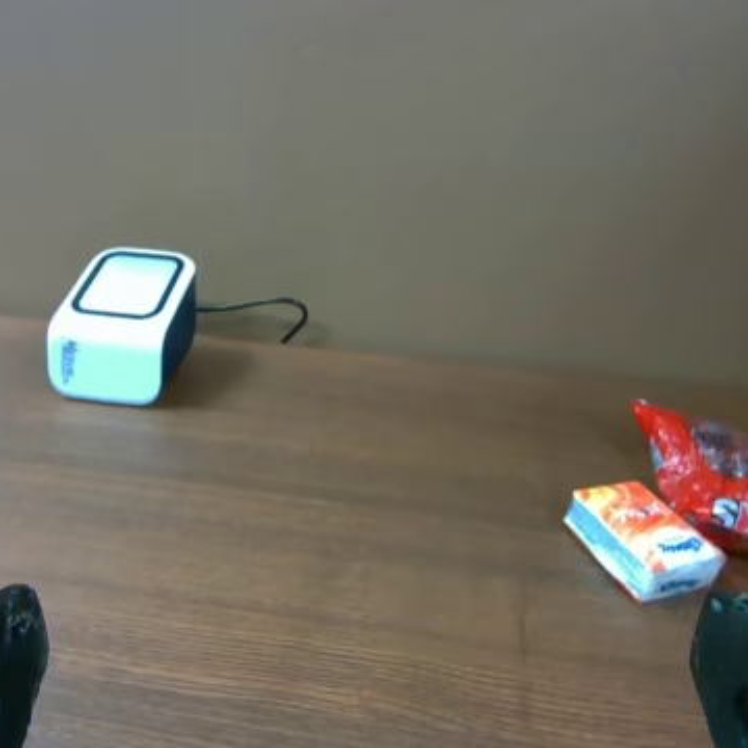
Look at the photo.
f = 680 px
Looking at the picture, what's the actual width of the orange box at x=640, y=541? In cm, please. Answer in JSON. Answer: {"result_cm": 5.1}
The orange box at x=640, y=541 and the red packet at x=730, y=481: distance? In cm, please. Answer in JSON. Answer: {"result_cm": 9.2}
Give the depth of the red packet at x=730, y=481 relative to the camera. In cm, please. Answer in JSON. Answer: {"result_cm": 41.0}
